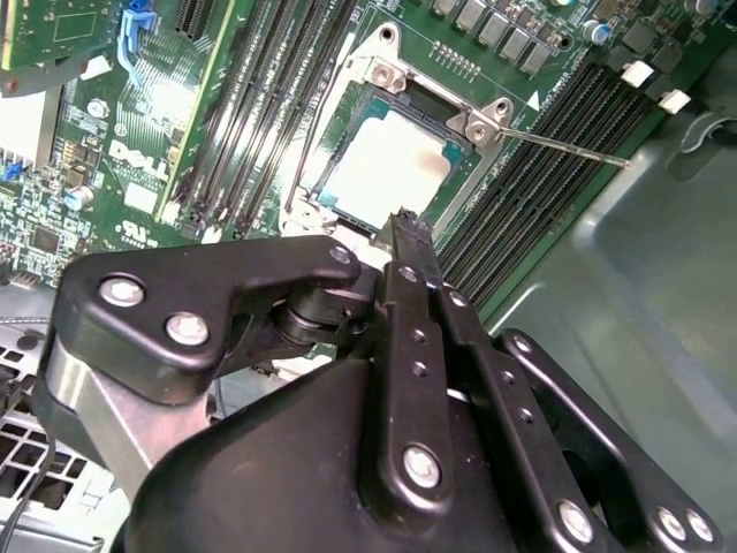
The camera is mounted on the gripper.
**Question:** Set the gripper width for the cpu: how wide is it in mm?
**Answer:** Something like 43mm.

